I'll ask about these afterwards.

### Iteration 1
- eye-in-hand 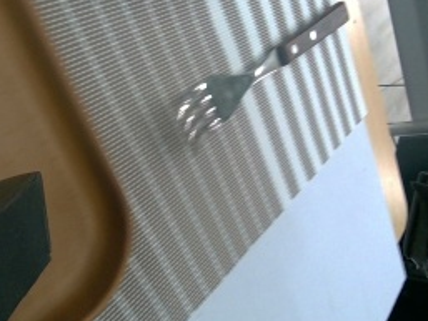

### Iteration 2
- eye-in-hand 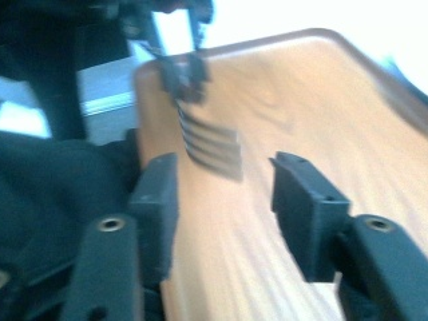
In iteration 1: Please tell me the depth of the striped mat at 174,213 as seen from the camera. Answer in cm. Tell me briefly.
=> It's 16.4cm away.
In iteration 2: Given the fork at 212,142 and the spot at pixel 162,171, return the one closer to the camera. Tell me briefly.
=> The spot at pixel 162,171, it seems.
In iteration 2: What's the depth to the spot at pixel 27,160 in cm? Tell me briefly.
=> The spot at pixel 27,160 sits about 26.2cm away.
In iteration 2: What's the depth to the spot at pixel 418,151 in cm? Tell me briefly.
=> Roughly 25.7cm from the viewpoint.
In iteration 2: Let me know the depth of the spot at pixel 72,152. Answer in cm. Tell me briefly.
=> Depth: 26.6cm.
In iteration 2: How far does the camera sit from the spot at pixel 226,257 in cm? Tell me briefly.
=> Maybe 20.9cm.
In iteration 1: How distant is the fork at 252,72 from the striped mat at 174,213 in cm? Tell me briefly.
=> 9.3cm or so.
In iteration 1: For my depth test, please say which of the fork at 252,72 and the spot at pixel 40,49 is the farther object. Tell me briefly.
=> The fork at 252,72 is further.
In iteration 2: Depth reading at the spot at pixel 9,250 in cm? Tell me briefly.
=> The camera is 21.6cm from the spot at pixel 9,250.
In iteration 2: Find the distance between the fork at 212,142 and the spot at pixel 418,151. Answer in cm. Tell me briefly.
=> 17.9cm or so.
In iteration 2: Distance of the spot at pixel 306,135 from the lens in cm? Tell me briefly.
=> About 27.6cm.
